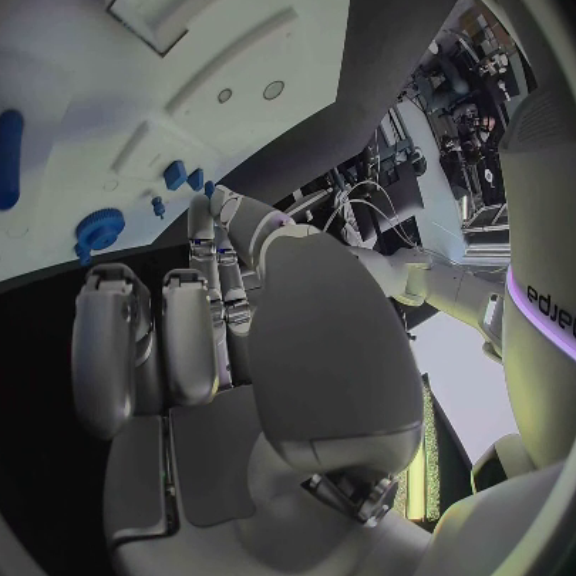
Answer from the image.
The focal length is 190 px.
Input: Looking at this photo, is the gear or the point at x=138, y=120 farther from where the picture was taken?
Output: the gear
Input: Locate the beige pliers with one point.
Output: I can't tell, because I don't see any beige pliers.
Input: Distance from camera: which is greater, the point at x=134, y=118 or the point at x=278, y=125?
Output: the point at x=278, y=125
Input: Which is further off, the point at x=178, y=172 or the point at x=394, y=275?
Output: the point at x=394, y=275
